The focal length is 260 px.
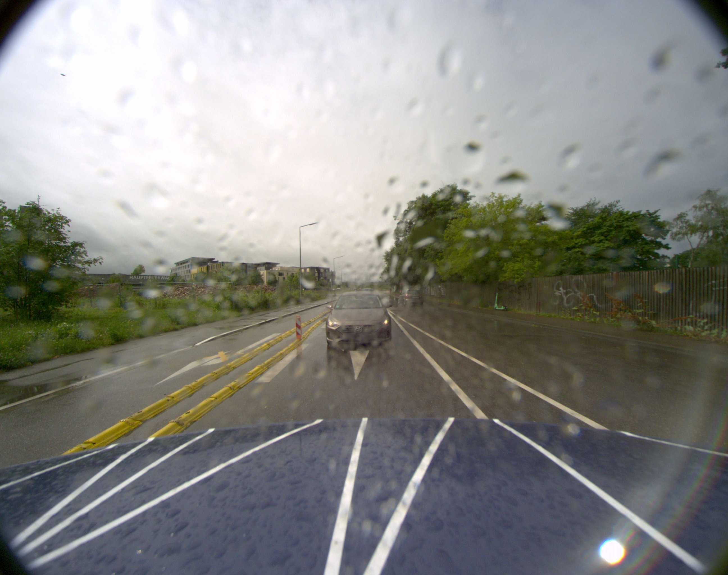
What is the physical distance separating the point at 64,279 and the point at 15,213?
3331 millimetres

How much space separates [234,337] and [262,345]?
2.15 m

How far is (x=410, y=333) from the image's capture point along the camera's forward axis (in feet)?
30.0

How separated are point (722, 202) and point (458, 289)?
62.2m

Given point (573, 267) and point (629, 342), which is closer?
point (629, 342)

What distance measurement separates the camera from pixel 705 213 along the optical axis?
1868 inches

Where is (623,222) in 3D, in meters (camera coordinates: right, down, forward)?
(50.75, -13.40, 50.34)

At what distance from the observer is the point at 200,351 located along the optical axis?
7.23 metres

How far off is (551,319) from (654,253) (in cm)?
5501

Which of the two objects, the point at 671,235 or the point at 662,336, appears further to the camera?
the point at 671,235

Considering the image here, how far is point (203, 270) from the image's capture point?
70.2 metres

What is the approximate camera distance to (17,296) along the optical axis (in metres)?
10.6

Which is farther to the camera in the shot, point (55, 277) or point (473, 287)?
point (473, 287)

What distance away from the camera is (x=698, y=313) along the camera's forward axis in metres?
7.62

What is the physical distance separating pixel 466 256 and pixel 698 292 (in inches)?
419

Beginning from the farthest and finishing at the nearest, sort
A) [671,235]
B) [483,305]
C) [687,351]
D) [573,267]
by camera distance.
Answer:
[671,235] → [573,267] → [483,305] → [687,351]

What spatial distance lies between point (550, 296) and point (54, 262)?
23647 mm

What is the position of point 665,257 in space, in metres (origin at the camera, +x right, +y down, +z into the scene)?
(54.32, -5.87, 46.31)

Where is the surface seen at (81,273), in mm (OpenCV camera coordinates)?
(-13791, -824, 12421)

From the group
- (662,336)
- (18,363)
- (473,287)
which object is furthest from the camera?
(473,287)

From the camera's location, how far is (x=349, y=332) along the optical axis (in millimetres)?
6480

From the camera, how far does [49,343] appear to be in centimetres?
654

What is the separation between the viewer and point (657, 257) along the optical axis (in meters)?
45.8
